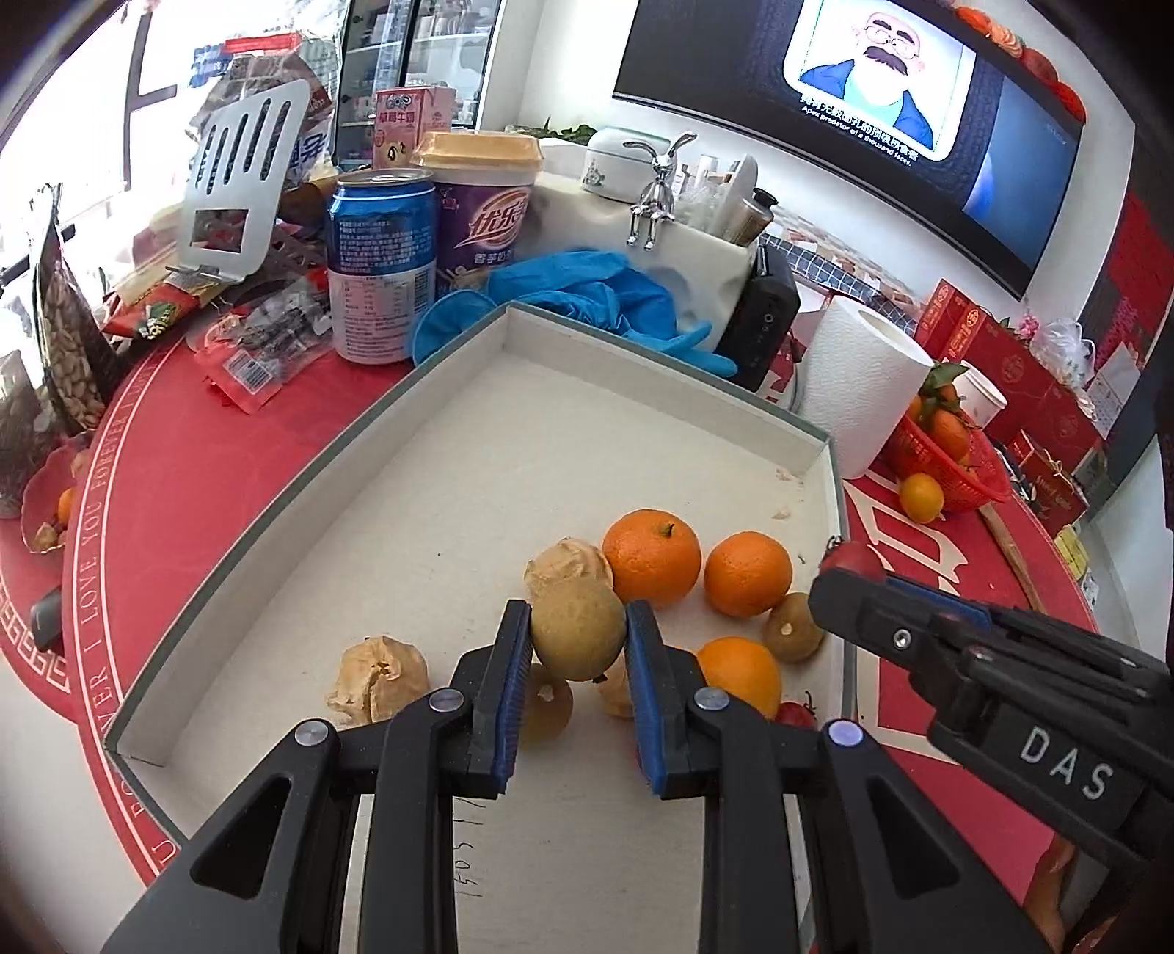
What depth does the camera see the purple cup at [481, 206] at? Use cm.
21.3

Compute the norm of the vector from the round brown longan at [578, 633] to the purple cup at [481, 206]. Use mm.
234

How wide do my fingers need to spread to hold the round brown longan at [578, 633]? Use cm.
2.3

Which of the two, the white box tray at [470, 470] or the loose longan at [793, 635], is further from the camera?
white box tray

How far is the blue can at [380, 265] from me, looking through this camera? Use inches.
7.6

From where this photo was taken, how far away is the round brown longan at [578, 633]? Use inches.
4.1

